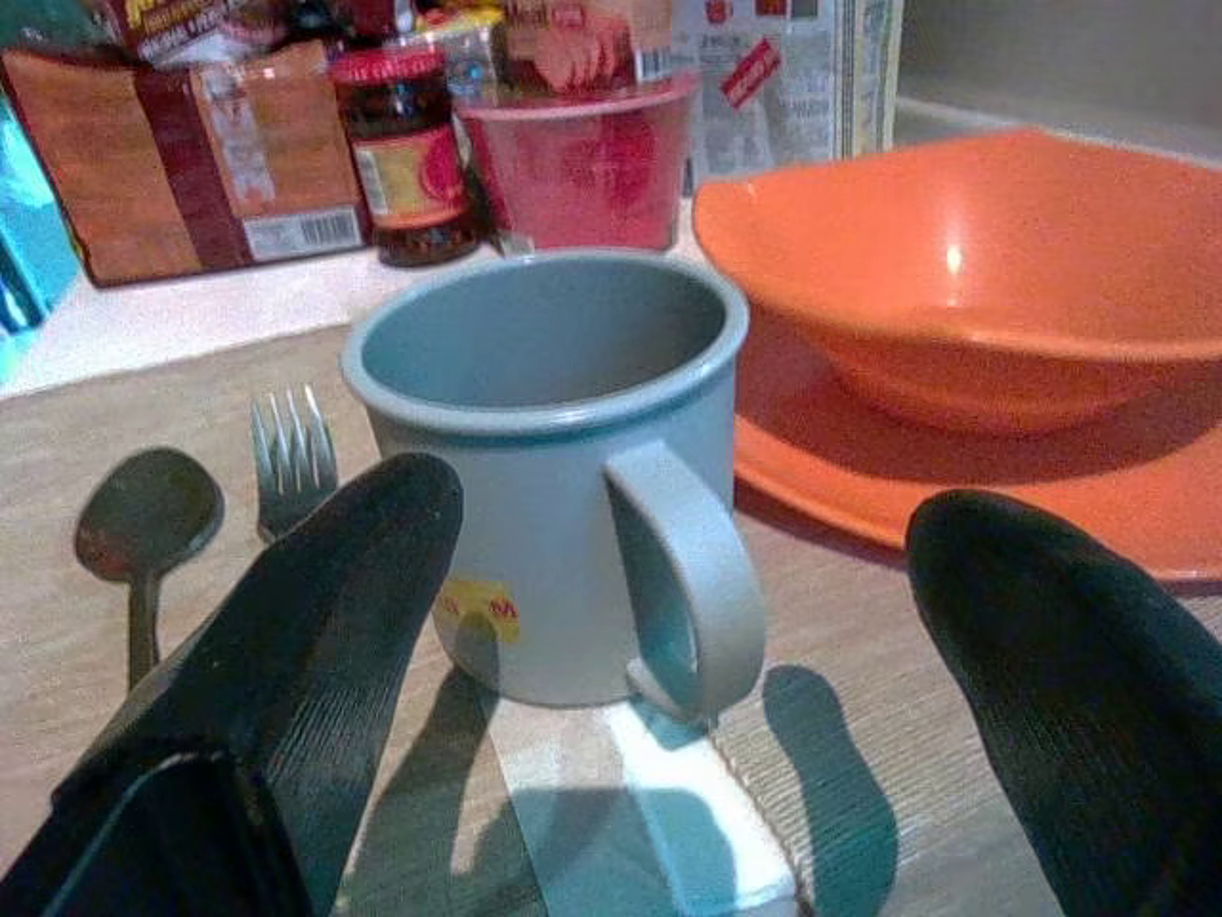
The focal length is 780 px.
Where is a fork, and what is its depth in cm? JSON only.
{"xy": [291, 447], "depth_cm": 27.4}
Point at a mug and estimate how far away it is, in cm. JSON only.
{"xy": [554, 476], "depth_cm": 13.5}
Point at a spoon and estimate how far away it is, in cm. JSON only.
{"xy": [144, 526], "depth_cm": 24.1}
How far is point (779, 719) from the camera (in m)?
0.171
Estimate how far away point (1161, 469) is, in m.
0.217
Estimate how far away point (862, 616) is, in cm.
19.3
